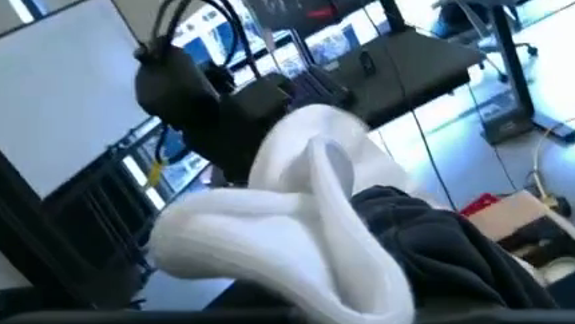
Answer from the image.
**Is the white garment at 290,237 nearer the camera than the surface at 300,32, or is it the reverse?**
The white garment at 290,237, it seems.

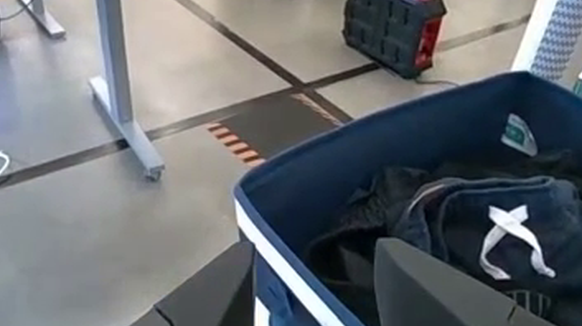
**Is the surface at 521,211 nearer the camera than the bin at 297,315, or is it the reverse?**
The bin at 297,315, it seems.

